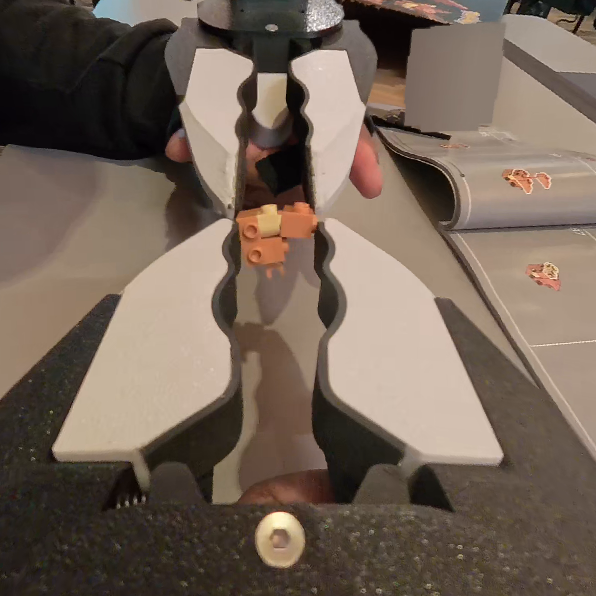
Prompt: Estimate the camera's range to point 112,421. I need it in m. Tell me briefly.
Response: 0.068 m, roughly.

Prompt: Which is farther away in this picture, point 496,266 or point 17,451? Tell me briefly.
Response: I'd go with point 496,266.

Prompt: Out of point 210,280 and point 21,160, which one is the farther away? Tell me briefly.
Response: It would be point 21,160.

Prompt: What margin of depth does point 507,196 have over point 218,125? I need it in m. Tell me briefly.
Response: 0.127 m farther.

Prompt: Tell me how far it is between point 507,196 and point 17,451. I need it in m. Tell me briefly.
Response: Roughly 0.291 m.

